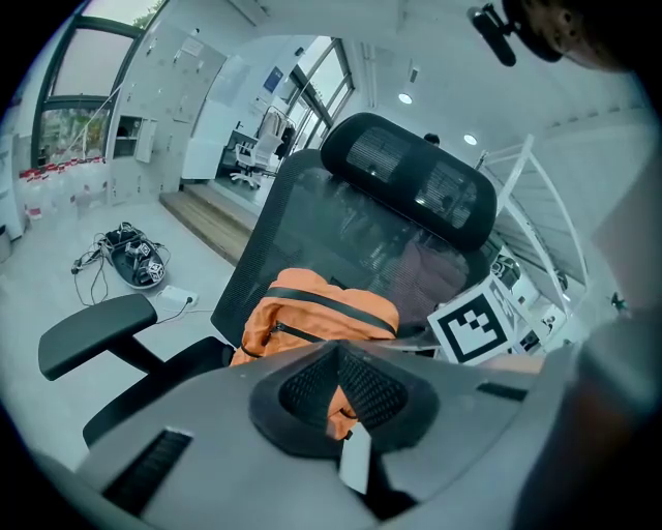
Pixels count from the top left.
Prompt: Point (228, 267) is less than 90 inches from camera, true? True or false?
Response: true

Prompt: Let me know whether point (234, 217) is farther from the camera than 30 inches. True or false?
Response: true

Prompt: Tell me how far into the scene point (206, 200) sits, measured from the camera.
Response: 58.0 inches

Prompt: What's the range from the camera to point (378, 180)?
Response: 11.1 inches

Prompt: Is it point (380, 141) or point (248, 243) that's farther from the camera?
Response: point (248, 243)

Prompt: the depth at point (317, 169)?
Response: 12.2 inches

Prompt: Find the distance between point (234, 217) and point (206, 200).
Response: 19.8 inches

